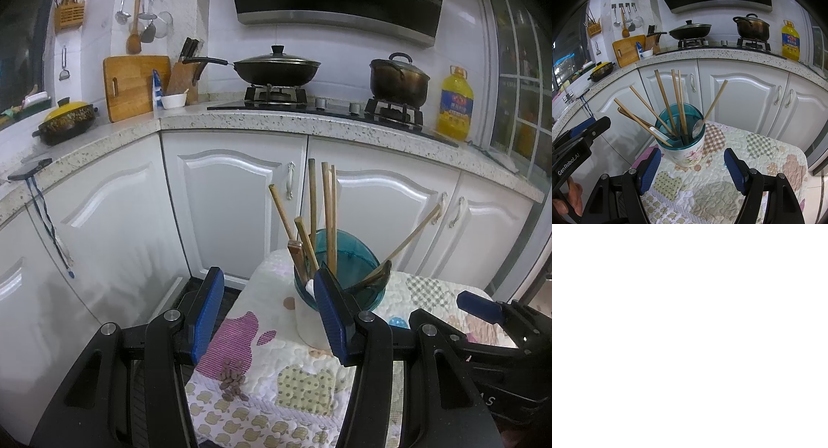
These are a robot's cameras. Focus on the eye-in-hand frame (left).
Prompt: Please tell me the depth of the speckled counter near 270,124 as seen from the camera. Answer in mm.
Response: The speckled counter near 270,124 sits about 488 mm away.

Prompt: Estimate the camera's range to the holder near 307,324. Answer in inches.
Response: About 10.4 in from the camera.

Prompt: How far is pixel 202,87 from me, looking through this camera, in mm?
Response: Somewhere near 935 mm.

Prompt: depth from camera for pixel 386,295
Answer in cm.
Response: 37.0 cm, roughly.

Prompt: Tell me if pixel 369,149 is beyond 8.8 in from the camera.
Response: Yes

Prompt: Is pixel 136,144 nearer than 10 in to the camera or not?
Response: No

